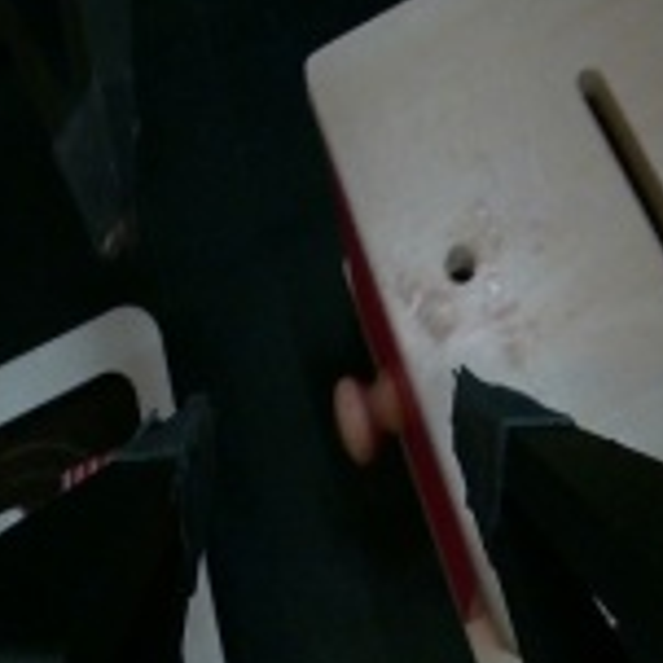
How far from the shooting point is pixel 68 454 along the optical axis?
0.29 metres

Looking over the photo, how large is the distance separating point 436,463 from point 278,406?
0.12 meters

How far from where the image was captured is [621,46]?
20.2 centimetres

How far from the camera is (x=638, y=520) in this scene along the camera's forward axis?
0.09 metres

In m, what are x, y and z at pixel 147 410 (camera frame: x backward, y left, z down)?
(-0.283, 0.077, 0.025)

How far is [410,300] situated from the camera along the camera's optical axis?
190 millimetres

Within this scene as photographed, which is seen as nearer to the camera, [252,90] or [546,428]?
[546,428]

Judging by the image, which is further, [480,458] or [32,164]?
[32,164]

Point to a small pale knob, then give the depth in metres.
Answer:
(353, 419), 0.232 metres

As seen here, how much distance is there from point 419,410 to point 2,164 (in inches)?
11.03

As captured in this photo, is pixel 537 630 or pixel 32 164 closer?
pixel 537 630

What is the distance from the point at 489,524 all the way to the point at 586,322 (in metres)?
0.07

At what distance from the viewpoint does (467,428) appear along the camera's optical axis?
13.8cm

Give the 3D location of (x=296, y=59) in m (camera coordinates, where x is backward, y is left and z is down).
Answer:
(-0.353, 0.018, -0.104)

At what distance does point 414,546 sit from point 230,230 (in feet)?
0.46

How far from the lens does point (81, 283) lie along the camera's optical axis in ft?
1.08

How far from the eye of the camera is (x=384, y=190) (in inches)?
7.92

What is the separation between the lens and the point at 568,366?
0.18m
